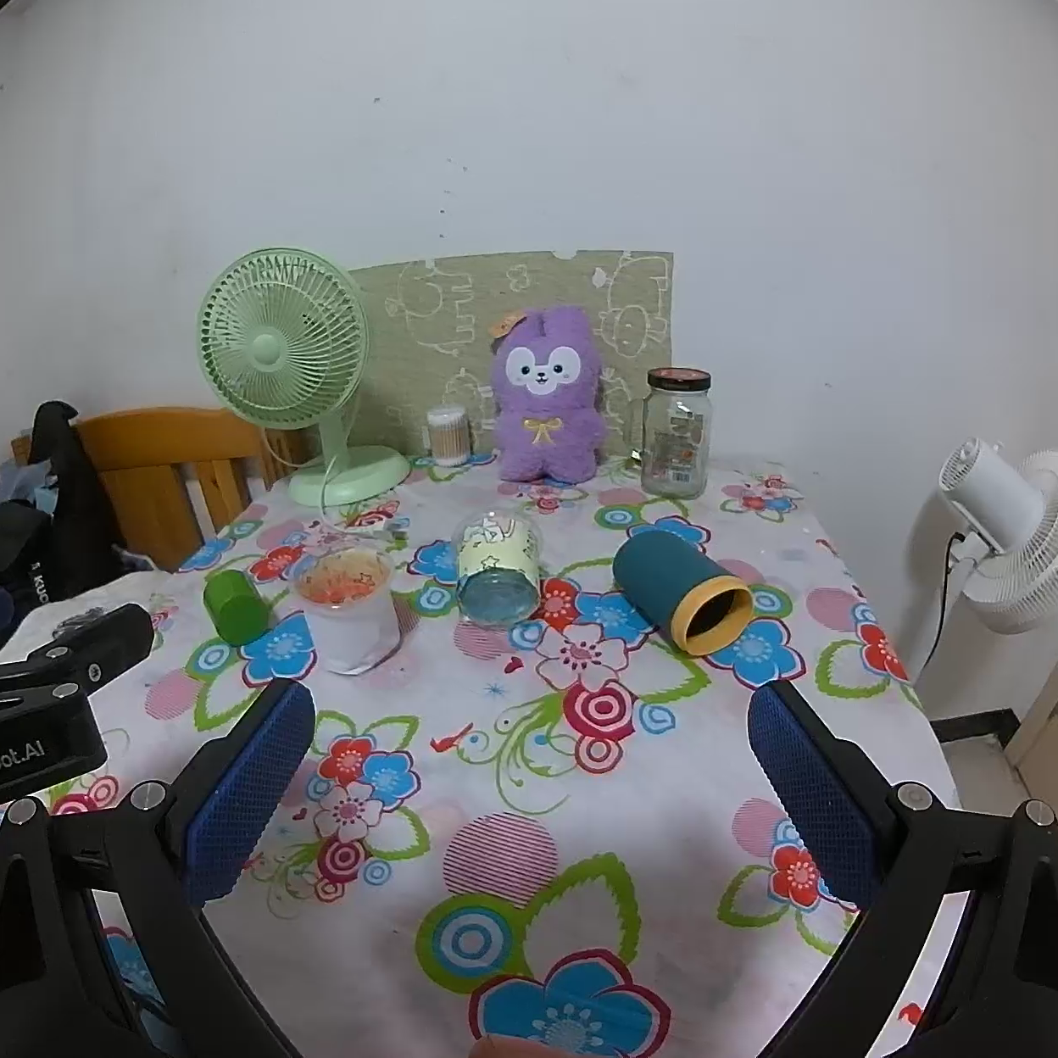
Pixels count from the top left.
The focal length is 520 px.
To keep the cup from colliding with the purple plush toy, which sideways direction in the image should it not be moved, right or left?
right

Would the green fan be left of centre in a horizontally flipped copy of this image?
no

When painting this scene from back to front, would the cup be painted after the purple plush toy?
yes

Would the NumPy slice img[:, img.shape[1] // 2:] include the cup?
no

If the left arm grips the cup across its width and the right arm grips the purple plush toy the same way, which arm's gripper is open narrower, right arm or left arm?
left arm

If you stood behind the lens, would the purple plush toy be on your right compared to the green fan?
yes

